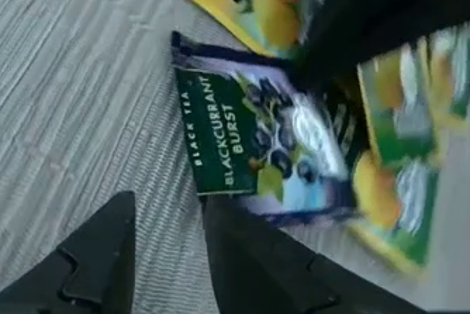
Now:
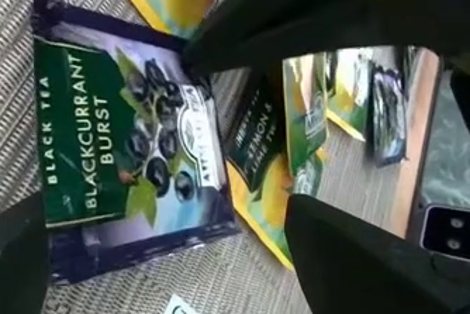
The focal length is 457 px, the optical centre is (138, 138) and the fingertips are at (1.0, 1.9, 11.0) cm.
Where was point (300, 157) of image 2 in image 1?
[392, 151]
